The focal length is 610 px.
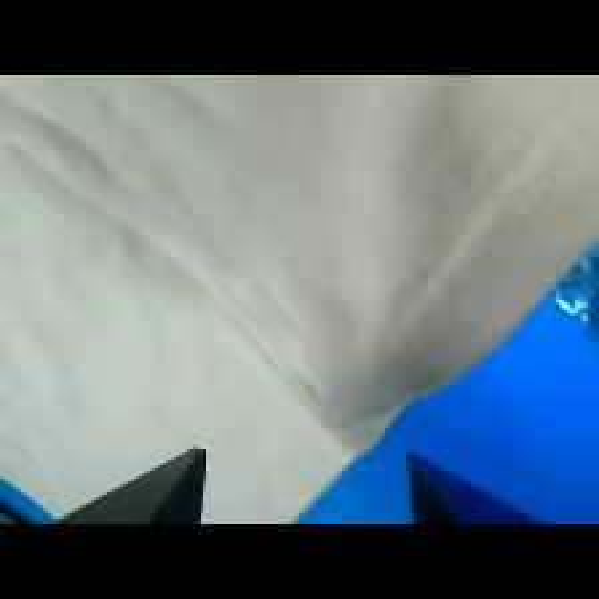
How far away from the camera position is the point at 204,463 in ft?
0.53

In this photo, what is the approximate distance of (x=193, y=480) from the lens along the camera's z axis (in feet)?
0.49
